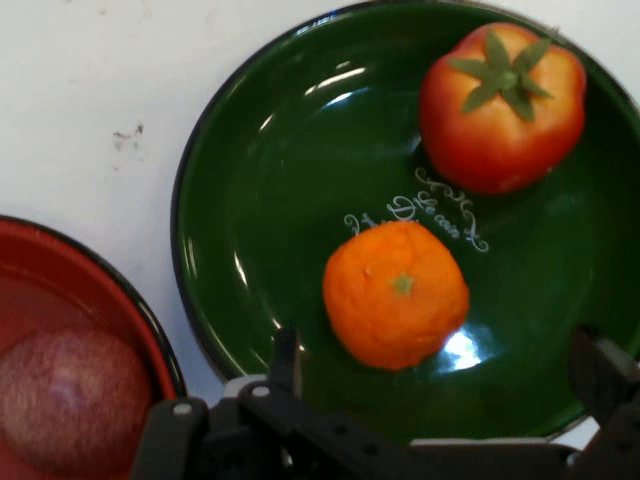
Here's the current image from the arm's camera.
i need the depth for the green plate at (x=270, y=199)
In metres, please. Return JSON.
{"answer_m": 0.314}

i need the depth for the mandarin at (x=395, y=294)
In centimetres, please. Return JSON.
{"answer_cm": 24.3}

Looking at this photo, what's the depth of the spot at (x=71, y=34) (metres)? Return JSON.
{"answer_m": 0.361}

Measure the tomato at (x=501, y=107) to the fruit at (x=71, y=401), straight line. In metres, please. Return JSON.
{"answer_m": 0.209}

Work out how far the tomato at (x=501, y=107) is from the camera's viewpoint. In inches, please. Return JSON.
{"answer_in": 10.0}

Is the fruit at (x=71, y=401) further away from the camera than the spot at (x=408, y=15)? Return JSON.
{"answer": false}

